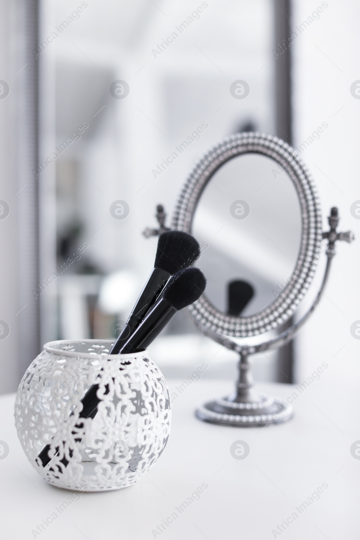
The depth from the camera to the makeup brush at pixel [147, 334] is 47.1 cm.
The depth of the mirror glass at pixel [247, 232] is 65.4 cm.
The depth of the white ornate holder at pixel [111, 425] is 44.0 cm.
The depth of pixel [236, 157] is 63.2 cm.
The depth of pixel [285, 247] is 63.2 cm.
